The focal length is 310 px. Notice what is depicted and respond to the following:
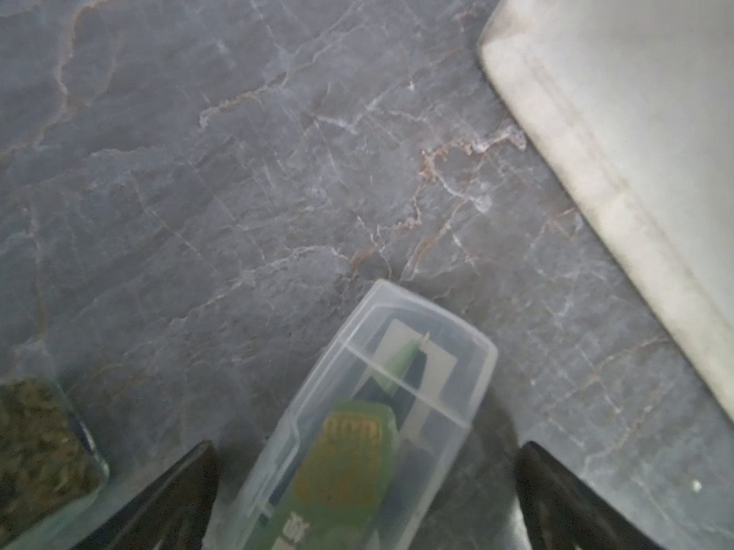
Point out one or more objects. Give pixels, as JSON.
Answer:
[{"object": "clear plastic case", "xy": [388, 381]}]

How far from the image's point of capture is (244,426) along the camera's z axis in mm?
98

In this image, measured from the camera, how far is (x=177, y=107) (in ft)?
0.359

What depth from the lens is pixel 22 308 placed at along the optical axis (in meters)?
0.102

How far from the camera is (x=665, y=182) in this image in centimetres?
9.1

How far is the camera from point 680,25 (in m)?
0.074

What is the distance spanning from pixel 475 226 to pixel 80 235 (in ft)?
0.438

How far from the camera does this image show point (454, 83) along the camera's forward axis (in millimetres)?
109

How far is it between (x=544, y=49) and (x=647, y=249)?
0.222 ft

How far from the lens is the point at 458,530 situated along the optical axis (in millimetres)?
93

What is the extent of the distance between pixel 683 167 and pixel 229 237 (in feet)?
0.451

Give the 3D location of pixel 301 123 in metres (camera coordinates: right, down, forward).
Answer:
(-0.023, -0.050, 0.108)

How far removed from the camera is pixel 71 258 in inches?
4.10

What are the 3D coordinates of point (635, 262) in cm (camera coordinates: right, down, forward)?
(8.7, -0.4, 9.9)

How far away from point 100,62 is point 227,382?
0.116 m
